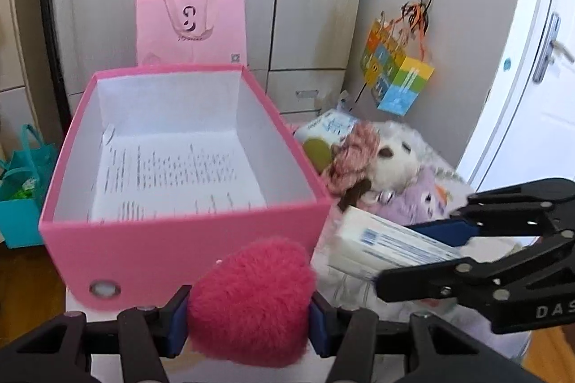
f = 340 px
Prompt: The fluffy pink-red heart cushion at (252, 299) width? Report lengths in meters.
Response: 0.048 m

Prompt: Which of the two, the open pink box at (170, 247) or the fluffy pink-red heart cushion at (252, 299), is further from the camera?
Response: the open pink box

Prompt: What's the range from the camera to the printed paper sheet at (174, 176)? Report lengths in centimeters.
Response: 40.3 cm

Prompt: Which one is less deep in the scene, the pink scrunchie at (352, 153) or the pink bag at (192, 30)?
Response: the pink scrunchie

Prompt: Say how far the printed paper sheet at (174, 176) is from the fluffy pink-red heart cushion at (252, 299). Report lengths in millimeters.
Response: 304 mm

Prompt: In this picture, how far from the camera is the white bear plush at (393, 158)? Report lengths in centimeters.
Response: 38.4 cm

